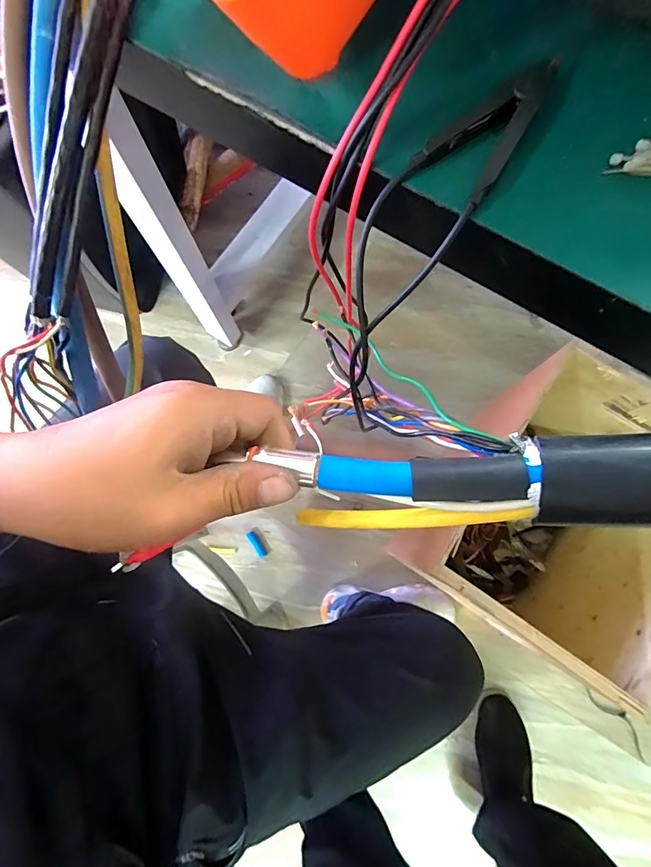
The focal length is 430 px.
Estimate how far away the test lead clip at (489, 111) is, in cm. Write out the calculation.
Opposite edges: (417, 156), (555, 61)
Physical size: about 7.7 cm
Size in the image = sqrt((555 - 417)^2 + (156 - 61)^2) = 168 px
Distance from the camera = focal length * physical size / size in the image = 430 * 7.7 / 168 = 19.7 cm
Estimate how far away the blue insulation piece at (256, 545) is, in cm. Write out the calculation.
Opposite edges: (249, 531), (266, 556)
Physical size: about 6.8 cm
Size in the image = sqrt((266 - 249)^2 + (556 - 531)^2) = 30 px
Distance from the camera = focal length * physical size / size in the image = 430 * 6.8 / 30 = 97.5 cm
